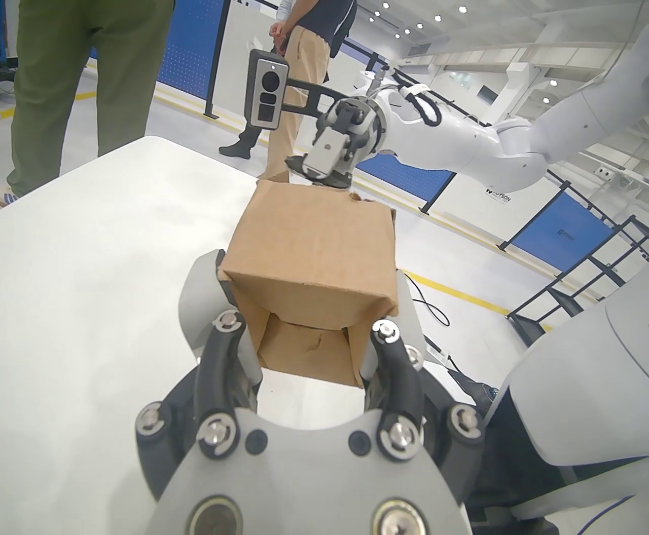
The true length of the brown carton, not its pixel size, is 108 millimeters.
